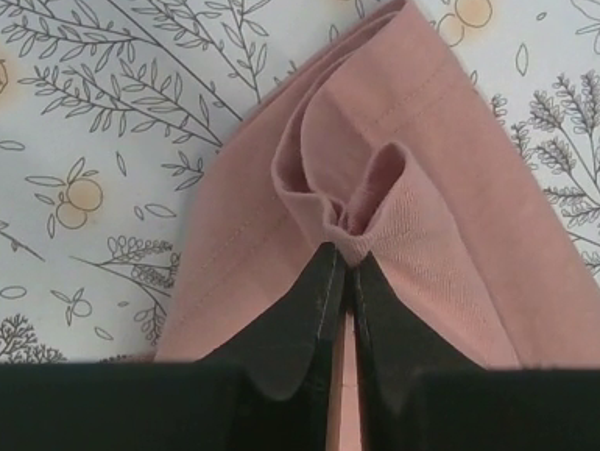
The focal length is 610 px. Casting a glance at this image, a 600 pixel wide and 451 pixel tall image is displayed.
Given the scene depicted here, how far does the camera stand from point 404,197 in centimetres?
17.1

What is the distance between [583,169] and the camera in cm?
20.7

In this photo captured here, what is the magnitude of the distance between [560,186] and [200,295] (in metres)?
0.127

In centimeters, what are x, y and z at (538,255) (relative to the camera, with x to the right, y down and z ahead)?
(8.2, 1.0, 20.6)

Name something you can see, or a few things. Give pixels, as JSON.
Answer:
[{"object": "pink cloth", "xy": [379, 198]}]

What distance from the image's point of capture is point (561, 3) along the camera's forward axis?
0.186m

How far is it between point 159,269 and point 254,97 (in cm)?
6.1

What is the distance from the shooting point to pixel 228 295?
0.618 ft

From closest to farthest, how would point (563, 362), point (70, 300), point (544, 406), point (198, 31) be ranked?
point (544, 406) < point (198, 31) < point (70, 300) < point (563, 362)

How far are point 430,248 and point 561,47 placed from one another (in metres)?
0.083

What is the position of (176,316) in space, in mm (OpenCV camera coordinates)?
(-37, 27, 193)

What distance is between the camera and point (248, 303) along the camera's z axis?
18.8 centimetres

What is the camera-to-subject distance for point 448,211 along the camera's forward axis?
0.183 metres

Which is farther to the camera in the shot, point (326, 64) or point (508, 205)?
point (508, 205)

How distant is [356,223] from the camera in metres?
0.168

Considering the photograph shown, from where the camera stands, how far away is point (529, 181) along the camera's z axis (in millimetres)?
199

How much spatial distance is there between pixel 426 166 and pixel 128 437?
0.540 ft

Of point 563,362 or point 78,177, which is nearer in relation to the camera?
point 78,177
